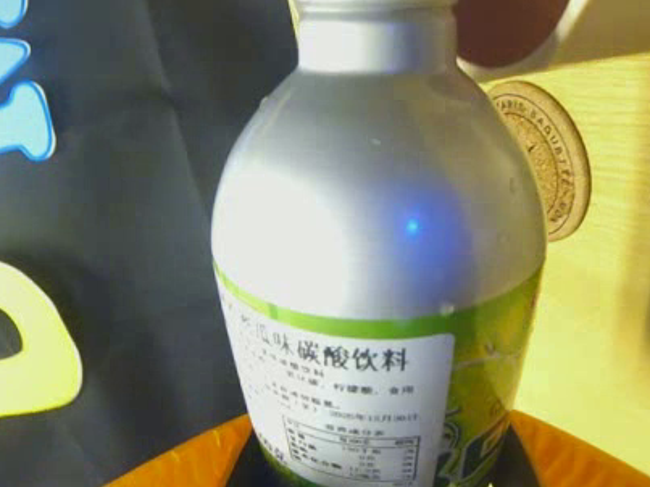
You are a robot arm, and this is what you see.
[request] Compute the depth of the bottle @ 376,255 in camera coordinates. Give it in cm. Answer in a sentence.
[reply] In this image, the depth of the bottle @ 376,255 is roughly 7.5 centimeters.
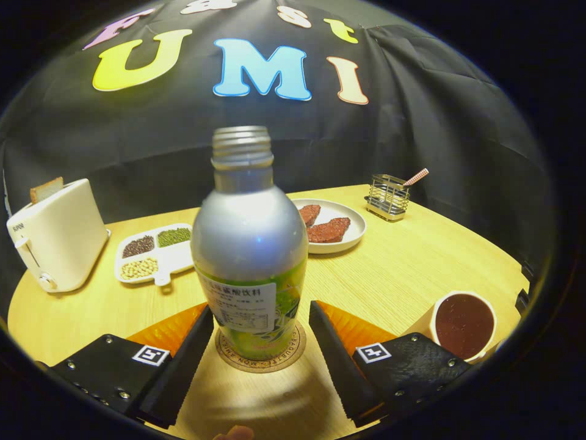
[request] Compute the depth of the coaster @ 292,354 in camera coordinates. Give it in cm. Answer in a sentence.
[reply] In this image, the depth of the coaster @ 292,354 is roughly 13.1 centimeters.
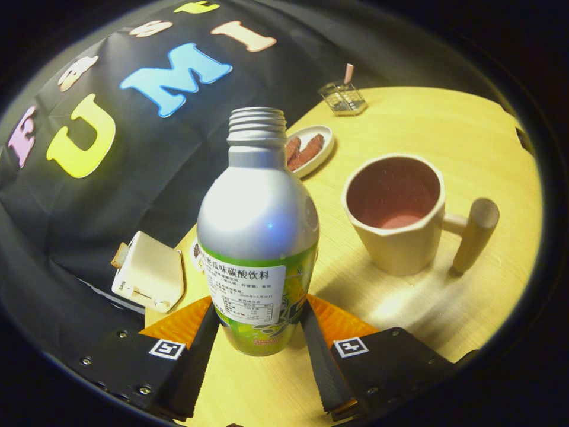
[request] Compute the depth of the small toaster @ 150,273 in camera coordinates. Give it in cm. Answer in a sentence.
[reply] In this image, the depth of the small toaster @ 150,273 is roughly 28.5 centimeters.
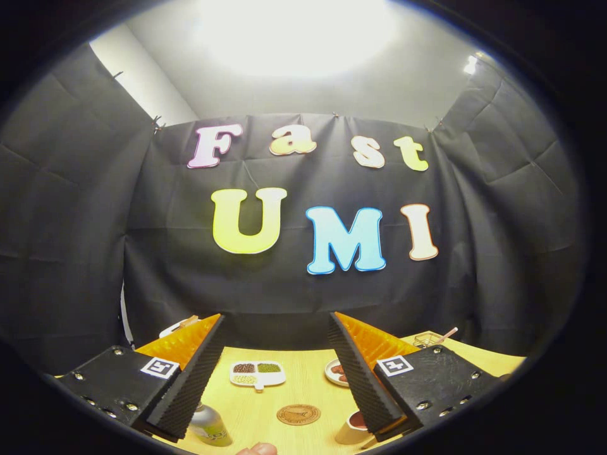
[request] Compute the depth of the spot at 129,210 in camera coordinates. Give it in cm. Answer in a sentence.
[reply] In this image, the depth of the spot at 129,210 is roughly 77.7 centimeters.
